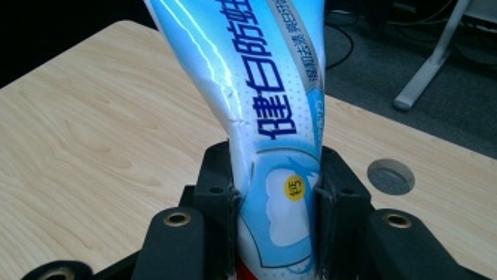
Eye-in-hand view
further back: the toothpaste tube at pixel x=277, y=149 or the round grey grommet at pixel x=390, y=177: The round grey grommet
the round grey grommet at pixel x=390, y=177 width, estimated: 49 millimeters
